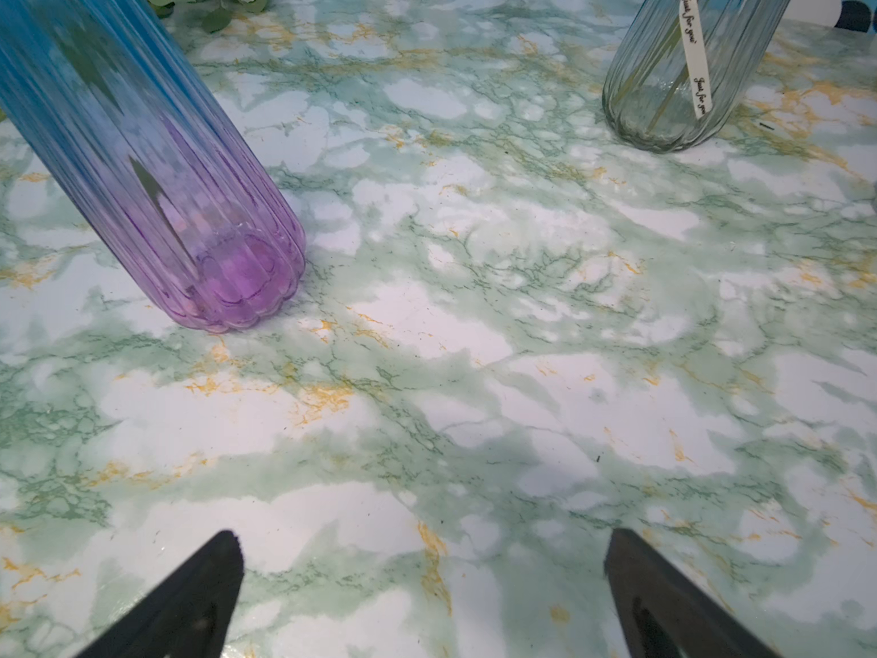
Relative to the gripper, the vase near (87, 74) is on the left.
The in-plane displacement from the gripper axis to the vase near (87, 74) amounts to 12.8 cm left and 10.6 cm up.
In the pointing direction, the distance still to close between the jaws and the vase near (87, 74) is 10.9 cm.
